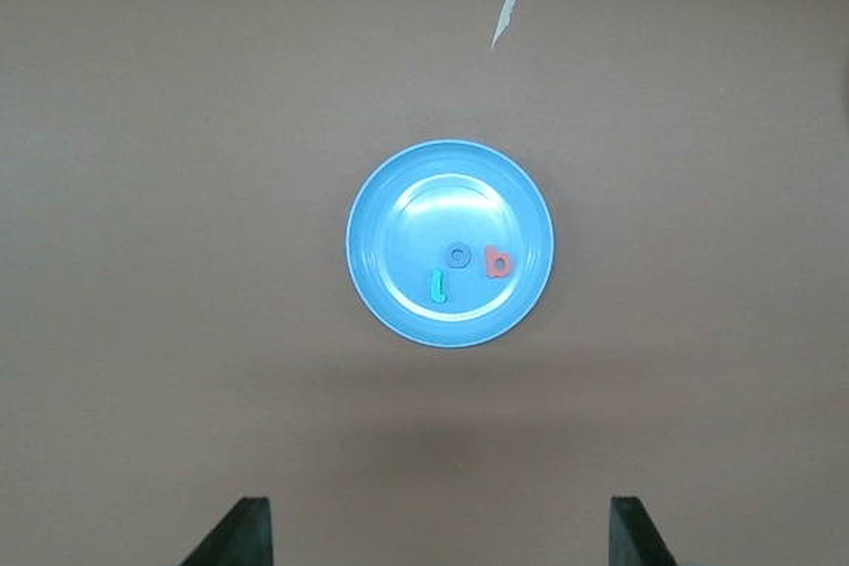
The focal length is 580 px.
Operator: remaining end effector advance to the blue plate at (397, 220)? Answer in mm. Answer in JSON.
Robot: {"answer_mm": 410}
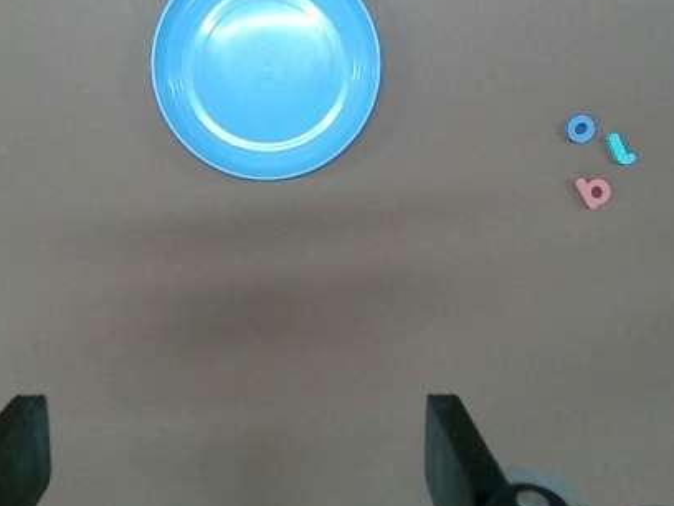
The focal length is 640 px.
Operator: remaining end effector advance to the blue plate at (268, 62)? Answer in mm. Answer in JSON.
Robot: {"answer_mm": 418}
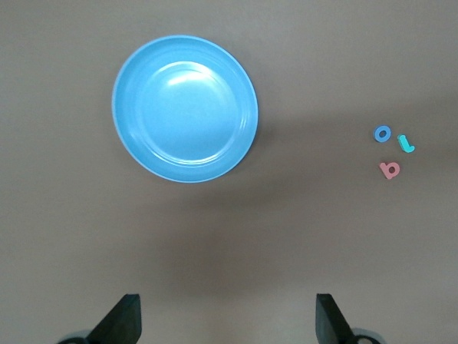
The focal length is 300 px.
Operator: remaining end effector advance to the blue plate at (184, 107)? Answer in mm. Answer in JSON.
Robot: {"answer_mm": 273}
